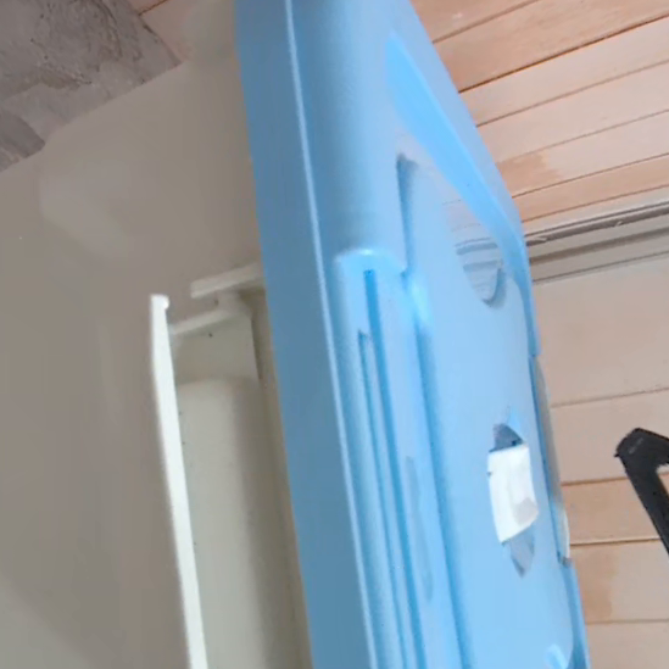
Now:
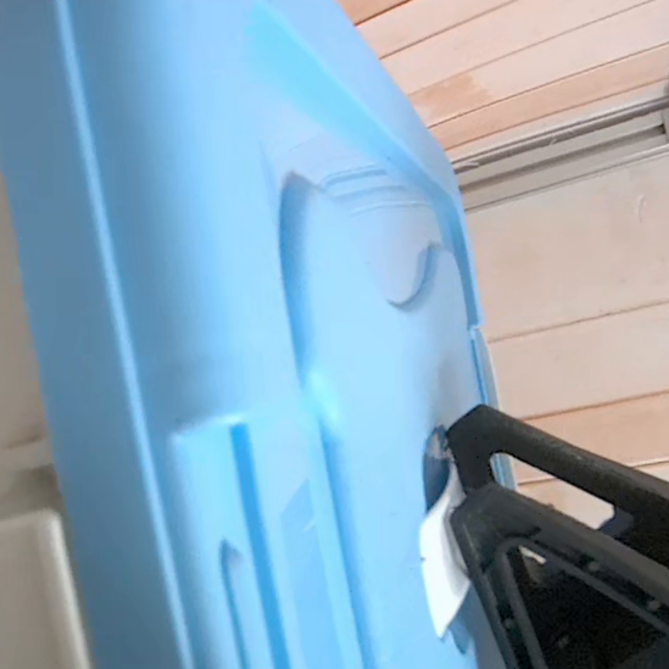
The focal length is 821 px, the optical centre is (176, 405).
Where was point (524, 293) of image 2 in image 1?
[585, 362]
